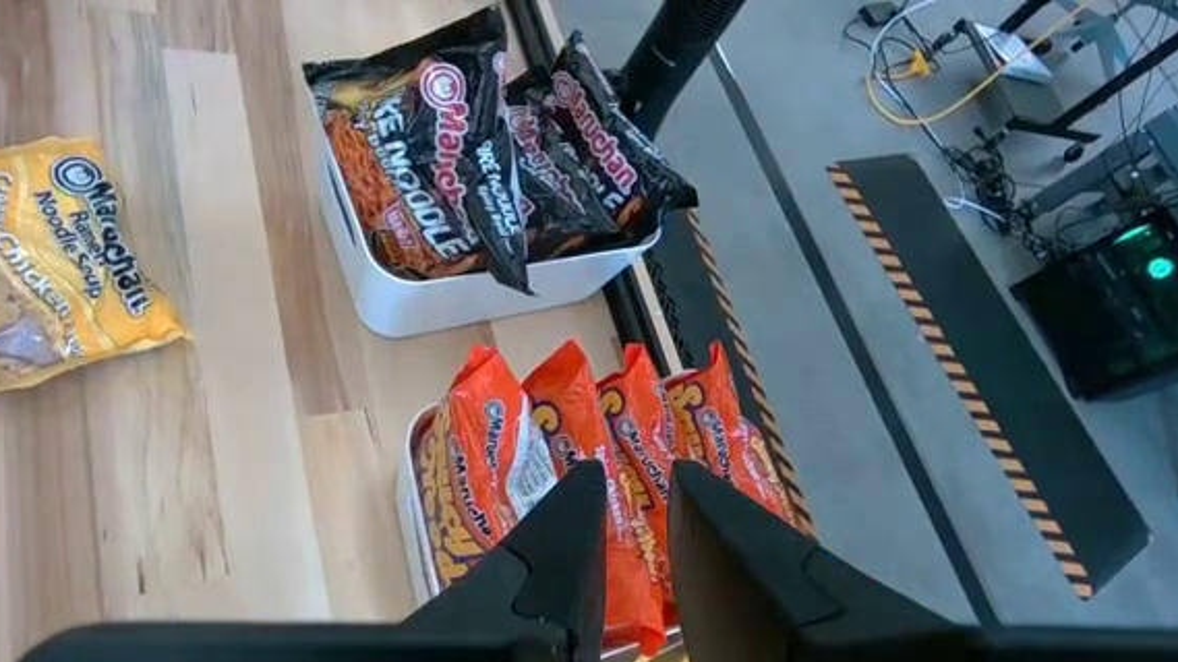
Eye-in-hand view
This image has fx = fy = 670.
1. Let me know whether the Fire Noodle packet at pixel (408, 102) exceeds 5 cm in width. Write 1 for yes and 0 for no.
1
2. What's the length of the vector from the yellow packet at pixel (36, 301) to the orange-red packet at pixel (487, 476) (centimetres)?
~24.6 cm.
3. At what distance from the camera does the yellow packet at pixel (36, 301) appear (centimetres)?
~32.2 cm.
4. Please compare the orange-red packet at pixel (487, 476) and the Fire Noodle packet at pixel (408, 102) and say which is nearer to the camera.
The orange-red packet.
